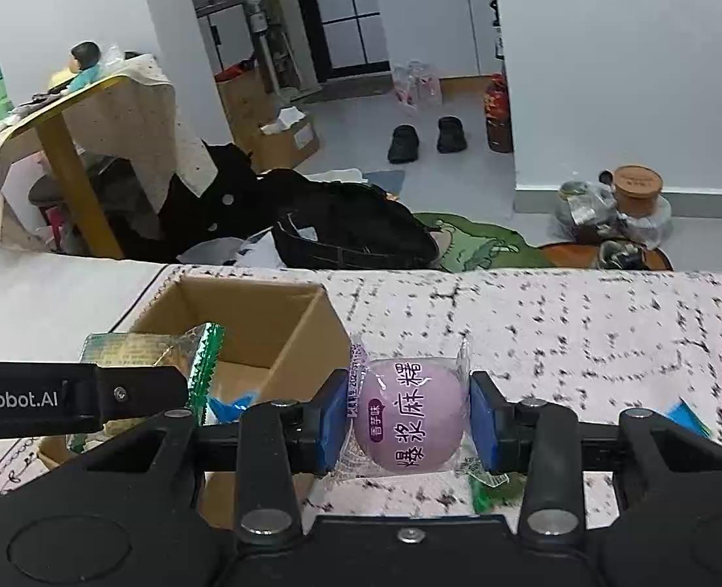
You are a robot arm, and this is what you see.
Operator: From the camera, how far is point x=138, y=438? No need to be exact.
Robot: 3 in
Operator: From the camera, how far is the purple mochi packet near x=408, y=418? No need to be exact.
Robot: 5 in
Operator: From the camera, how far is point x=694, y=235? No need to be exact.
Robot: 44 in
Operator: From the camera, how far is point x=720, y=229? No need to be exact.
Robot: 43 in
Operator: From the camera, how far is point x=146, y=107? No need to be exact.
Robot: 45 in
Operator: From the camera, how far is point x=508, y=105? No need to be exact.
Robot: 63 in
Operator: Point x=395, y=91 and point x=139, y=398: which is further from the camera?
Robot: point x=395, y=91
